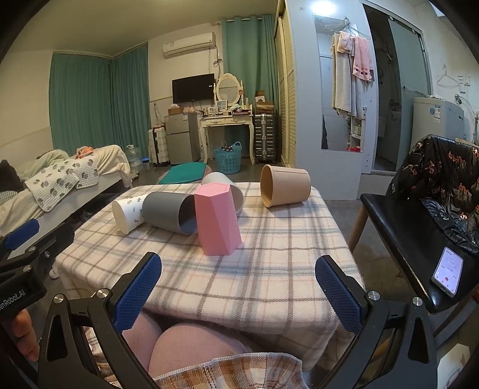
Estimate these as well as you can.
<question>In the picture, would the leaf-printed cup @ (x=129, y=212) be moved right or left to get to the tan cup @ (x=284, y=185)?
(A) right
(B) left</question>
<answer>(A) right</answer>
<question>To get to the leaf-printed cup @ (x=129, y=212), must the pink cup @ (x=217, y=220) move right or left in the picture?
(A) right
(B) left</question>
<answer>(B) left</answer>
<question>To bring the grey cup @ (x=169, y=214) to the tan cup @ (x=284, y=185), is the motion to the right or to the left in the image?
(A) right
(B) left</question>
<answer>(A) right</answer>
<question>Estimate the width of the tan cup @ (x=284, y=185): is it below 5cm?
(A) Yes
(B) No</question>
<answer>(B) No</answer>
